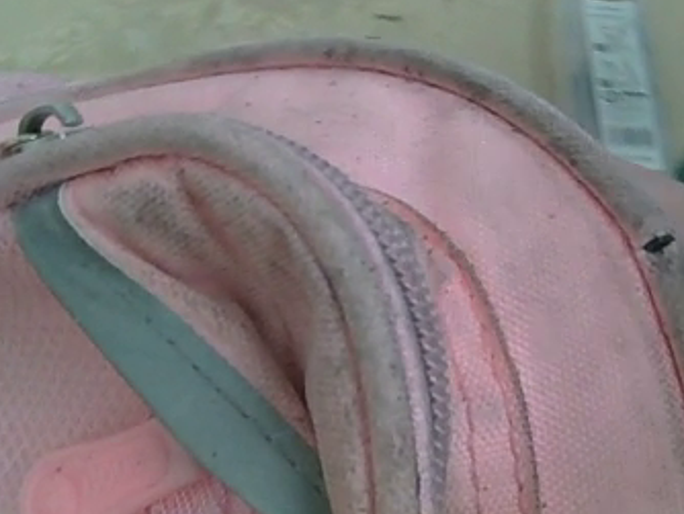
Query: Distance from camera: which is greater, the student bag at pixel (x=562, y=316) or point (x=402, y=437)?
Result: the student bag at pixel (x=562, y=316)
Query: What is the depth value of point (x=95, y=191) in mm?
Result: 107 mm
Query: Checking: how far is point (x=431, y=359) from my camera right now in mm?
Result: 79 mm
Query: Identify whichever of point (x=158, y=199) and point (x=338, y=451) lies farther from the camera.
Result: point (x=158, y=199)
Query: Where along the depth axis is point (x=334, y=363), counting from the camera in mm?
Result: 81 mm
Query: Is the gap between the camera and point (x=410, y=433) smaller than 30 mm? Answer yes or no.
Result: no
